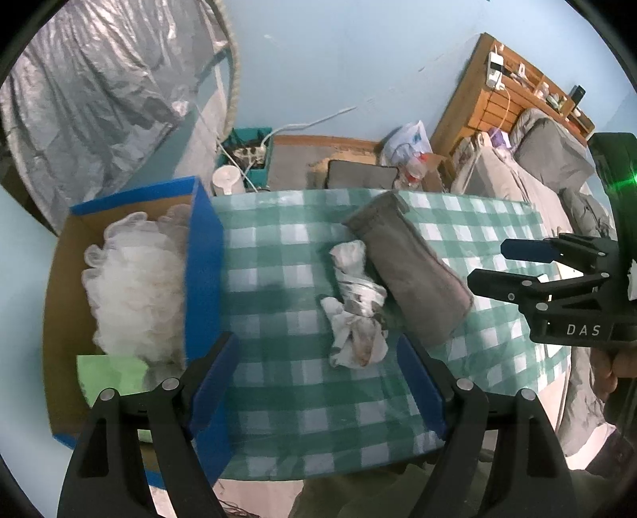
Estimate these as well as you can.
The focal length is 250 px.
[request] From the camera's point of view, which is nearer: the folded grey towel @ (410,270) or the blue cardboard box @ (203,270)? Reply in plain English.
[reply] The blue cardboard box.
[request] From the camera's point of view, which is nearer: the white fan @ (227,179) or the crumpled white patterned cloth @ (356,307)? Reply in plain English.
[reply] The crumpled white patterned cloth.
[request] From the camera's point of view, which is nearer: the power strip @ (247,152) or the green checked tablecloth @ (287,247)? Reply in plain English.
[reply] The green checked tablecloth.
